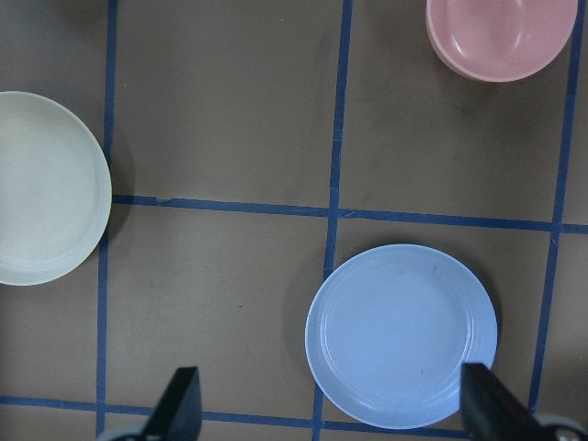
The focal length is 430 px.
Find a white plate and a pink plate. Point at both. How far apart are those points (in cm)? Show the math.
White plate: pixel (401, 314), depth: about 46.8 cm
Pink plate: pixel (491, 40), depth: about 43.6 cm
Offset across the image: about 29.9 cm
Depth offset = 46.8 - 43.6 = 3.2 cm
Distance = sqrt(offset across the image^2 + depth offset^2) = sqrt(29.9^2 + 3.2^2) = 30.1 cm
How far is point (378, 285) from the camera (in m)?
0.46
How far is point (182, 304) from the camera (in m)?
0.47
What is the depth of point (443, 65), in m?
0.45
